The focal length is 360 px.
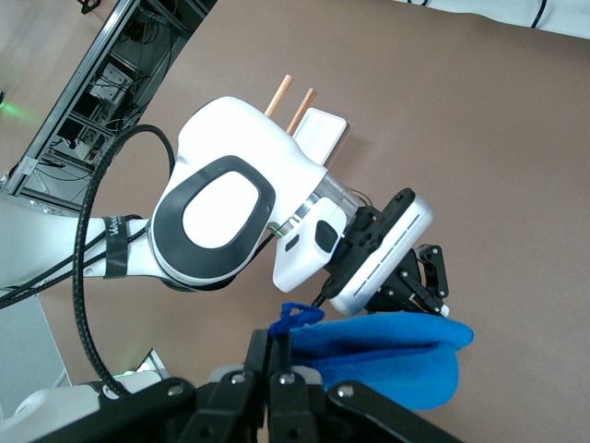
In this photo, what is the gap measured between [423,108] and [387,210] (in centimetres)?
40.4

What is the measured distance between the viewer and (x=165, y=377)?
75.6 centimetres

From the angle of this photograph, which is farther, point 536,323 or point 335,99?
point 335,99

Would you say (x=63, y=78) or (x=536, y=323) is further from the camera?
(x=63, y=78)

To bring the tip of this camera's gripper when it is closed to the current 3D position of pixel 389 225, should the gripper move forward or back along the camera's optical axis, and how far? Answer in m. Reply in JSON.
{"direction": "forward", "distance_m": 0.135}

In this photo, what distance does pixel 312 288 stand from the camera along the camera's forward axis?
0.644 metres

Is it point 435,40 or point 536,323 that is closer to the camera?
point 536,323

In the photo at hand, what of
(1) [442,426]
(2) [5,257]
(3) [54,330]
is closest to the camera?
(2) [5,257]

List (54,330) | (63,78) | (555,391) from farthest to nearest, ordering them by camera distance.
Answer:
(63,78) → (54,330) → (555,391)

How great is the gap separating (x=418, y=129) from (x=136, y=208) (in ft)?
2.458

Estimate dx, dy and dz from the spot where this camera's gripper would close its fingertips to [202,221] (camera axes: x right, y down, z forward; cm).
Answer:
(-6.7, -6.1, 13.0)

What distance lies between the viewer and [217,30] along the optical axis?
1.021 metres

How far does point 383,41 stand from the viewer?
72.1 centimetres

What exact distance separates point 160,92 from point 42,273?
2.975 ft

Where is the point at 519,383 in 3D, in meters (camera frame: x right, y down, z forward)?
(0.290, 0.209, 0.461)

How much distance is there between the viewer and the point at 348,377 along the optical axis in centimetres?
17.1

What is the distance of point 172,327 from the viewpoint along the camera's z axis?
0.787 metres

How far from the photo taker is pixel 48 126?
1.522 m

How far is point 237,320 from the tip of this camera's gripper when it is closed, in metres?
0.570

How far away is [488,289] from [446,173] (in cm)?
19.5

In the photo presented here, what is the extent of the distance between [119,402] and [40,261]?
0.269 m

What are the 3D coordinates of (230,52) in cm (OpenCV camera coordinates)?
(-18.3, -46.4, 96.4)

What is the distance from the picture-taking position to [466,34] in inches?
24.97

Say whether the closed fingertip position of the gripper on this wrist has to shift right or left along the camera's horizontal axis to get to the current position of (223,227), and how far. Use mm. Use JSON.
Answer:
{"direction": "left", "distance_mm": 50}

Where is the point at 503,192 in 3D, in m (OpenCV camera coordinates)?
(0.311, -0.046, 0.533)

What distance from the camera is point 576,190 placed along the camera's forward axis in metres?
0.488

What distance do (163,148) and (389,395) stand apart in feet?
3.154
